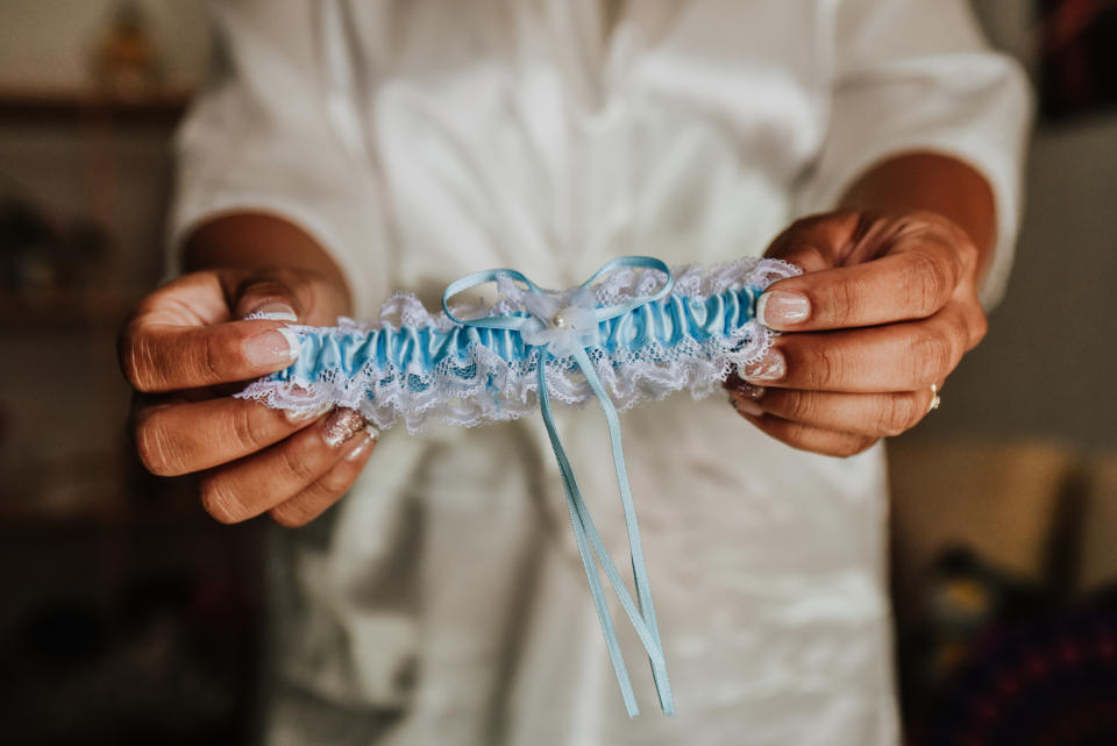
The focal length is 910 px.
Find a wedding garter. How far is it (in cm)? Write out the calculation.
Location: (545, 363)
Opposite edges: (256, 382), (759, 359)
Apparent size = sqrt((759 - 256)^2 + (382 - 359)^2) = 504 px
Physical size: about 18.2 cm
Distance from the camera = focal length * physical size / apparent size = 910 * 18.2 / 504 = 32.9 cm
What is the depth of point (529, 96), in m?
0.426
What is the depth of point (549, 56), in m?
0.424
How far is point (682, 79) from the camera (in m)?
0.428
